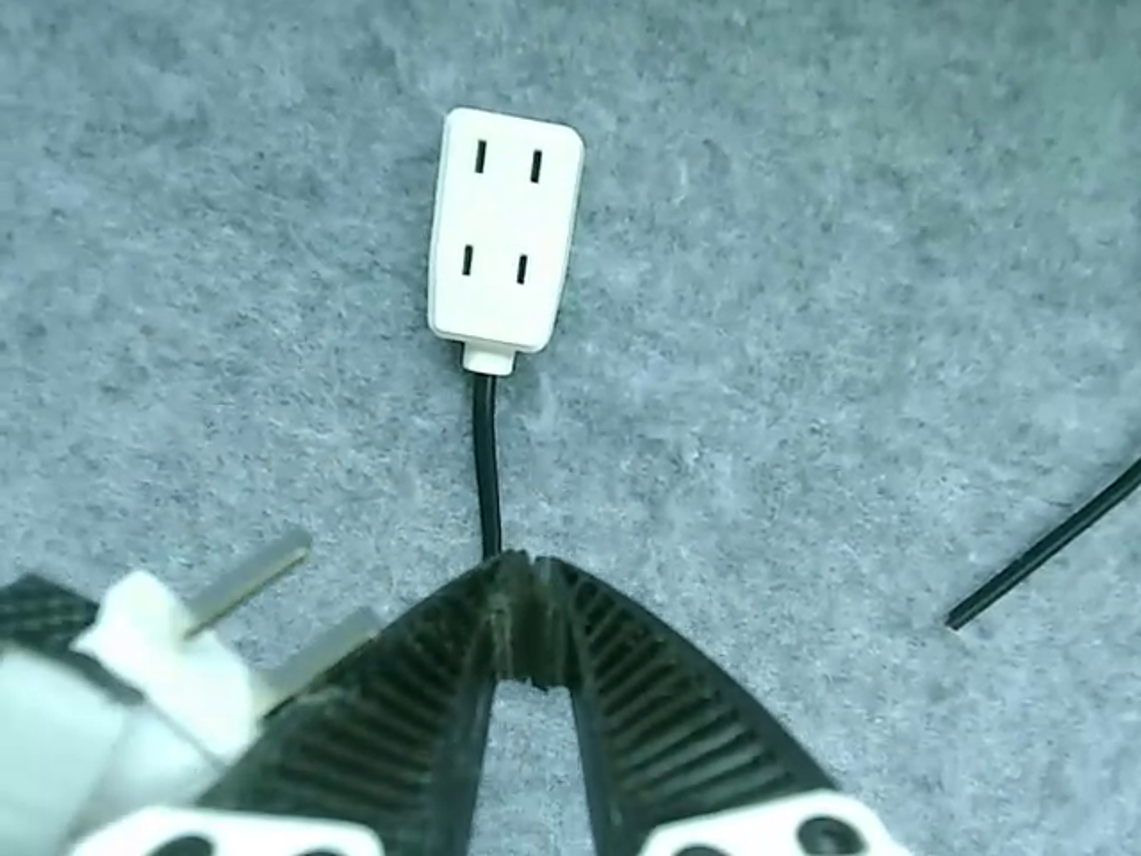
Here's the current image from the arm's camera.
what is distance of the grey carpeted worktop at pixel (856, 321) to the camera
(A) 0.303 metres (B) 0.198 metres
B
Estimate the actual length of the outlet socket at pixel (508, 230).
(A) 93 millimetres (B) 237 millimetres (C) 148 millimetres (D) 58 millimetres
D
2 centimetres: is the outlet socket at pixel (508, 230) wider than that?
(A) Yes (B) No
A
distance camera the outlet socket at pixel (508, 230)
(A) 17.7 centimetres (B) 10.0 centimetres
A
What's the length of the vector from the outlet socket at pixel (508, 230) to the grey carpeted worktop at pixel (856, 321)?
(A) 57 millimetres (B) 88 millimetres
B
